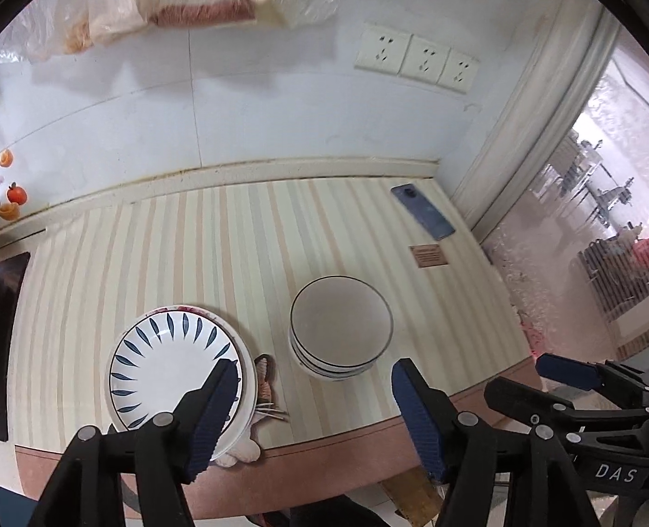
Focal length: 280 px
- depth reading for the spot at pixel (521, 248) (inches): 21.4
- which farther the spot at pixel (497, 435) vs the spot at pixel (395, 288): spot at pixel (395, 288)
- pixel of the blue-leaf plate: (168, 366)
